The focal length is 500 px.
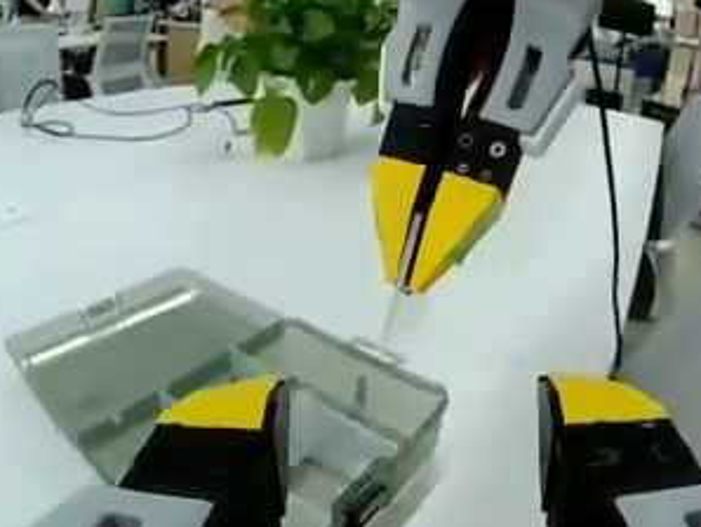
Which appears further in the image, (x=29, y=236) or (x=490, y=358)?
(x=29, y=236)

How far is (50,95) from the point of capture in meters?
0.89

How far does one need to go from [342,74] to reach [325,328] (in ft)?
1.42

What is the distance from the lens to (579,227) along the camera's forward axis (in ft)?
1.92

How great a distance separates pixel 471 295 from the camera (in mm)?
438

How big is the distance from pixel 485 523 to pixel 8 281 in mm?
414

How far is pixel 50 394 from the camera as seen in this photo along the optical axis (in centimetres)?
24.6

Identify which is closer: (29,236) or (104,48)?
(29,236)

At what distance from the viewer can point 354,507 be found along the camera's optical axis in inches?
7.82

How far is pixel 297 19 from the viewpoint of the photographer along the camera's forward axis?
0.64 meters

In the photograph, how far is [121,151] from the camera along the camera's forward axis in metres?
0.71

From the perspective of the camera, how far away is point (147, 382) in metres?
0.27

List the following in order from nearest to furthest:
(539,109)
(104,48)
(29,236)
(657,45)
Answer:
(539,109) → (29,236) → (104,48) → (657,45)

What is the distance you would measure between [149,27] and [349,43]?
2.69 m

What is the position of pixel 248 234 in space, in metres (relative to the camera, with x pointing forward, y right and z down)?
(0.512, -0.107, -0.028)

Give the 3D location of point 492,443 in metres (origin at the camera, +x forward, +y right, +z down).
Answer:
(0.283, 0.083, 0.114)

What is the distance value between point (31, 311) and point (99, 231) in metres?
0.15

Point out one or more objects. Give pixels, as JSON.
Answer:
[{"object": "clear divider", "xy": [398, 318]}]
